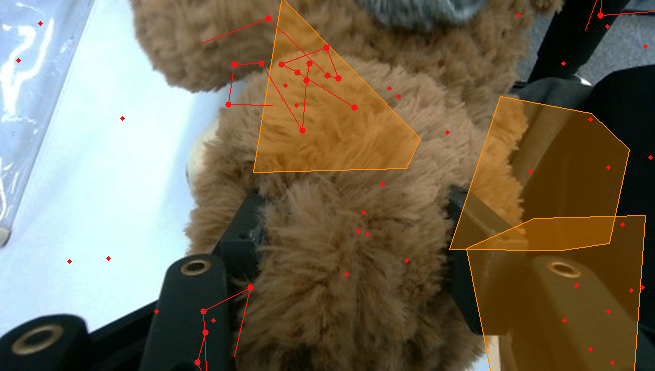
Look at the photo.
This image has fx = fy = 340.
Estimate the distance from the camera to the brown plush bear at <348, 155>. 3.4 inches.
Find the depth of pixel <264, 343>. 2.8 inches.
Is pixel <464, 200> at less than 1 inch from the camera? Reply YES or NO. NO.
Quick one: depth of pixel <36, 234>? 8.2 inches.
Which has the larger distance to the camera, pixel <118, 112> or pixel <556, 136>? Pixel <556, 136>.
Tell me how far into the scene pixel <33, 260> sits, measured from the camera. 8.0 inches.
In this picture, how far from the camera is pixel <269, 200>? 3.5 inches.
